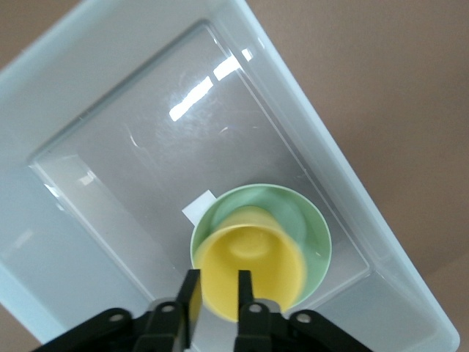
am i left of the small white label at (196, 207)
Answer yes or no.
no
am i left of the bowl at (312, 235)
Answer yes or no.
yes
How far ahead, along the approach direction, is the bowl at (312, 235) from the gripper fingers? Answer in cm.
9.8 cm
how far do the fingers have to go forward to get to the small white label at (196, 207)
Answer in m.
0.117 m
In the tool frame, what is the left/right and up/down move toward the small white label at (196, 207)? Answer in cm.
3.0 cm left / 2.5 cm up
